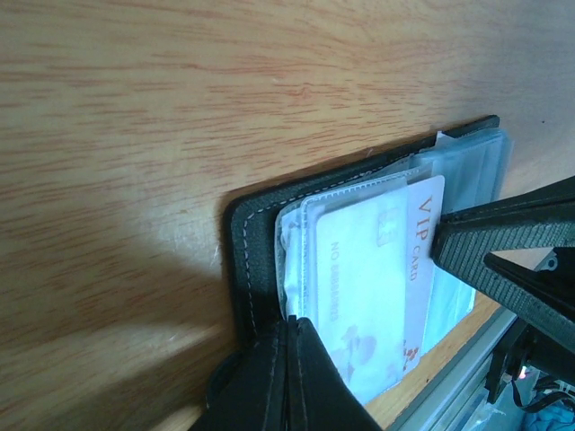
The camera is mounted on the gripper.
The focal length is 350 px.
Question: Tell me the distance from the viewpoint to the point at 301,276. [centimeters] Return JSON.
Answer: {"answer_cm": 9.2}

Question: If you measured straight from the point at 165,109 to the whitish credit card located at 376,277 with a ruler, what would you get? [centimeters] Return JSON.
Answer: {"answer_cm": 8.3}

